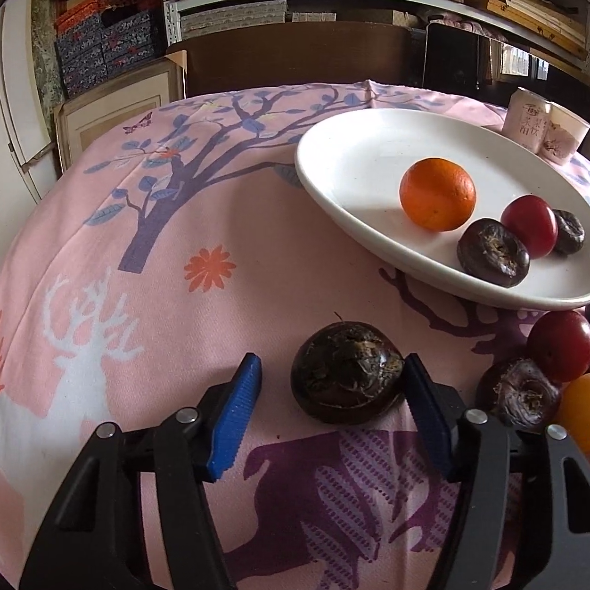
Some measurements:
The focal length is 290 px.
> A cursor meant for the dark fruit at [346, 370] was placed on the small red tomato at [529, 217] by mistake. Which direction, as seen in this photo, corrects it: right or left?
left
> Would the dark fruit at [346, 370] have to shift left in the image to move horizontally toward the small red tomato at [529, 217]?
no
> Which side of the photo, bottom or top, should a crop start from so that the dark fruit at [346, 370] disappears before the small red tomato at [529, 217]?
bottom
